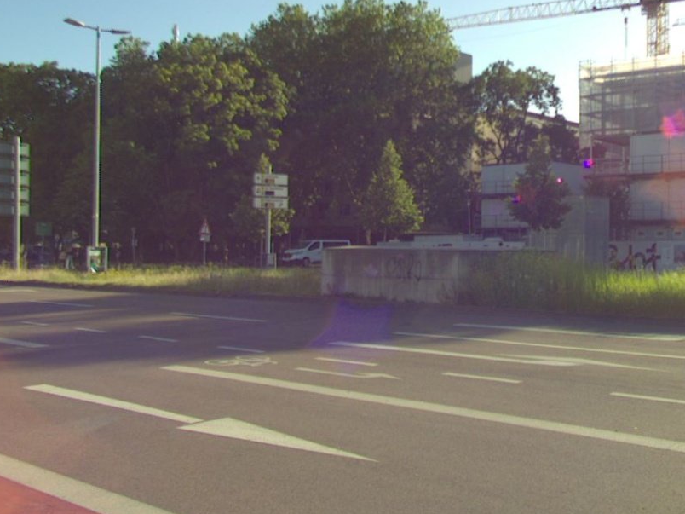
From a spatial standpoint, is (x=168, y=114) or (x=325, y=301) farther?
(x=168, y=114)

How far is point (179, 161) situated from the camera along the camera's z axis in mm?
64605

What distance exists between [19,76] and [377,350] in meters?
73.3

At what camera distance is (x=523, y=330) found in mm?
12925

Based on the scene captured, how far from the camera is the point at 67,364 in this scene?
10.8m

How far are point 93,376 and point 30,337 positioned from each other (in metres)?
4.60

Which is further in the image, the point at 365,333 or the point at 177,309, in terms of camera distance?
the point at 177,309

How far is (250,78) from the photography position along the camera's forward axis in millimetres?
69759

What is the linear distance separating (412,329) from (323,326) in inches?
67.0

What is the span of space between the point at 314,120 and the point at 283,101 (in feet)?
18.6

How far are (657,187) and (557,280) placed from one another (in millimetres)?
39542

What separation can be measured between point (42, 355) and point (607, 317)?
855cm

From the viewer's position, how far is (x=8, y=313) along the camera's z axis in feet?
61.7

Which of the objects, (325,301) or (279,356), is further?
(325,301)

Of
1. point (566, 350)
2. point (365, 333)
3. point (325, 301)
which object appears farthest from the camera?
point (325, 301)

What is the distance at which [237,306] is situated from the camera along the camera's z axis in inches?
757

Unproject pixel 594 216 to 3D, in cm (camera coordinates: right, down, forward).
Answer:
(1354, -208, 4447)

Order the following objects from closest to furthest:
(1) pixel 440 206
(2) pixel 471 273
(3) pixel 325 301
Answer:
(2) pixel 471 273
(3) pixel 325 301
(1) pixel 440 206

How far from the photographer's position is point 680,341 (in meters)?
11.2

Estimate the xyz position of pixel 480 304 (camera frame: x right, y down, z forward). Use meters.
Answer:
(2.63, 0.87, 15.91)

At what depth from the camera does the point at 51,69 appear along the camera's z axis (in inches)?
3175

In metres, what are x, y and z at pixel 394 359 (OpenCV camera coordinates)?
(0.65, 1.20, 10.37)

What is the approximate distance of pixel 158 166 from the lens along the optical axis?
237 ft
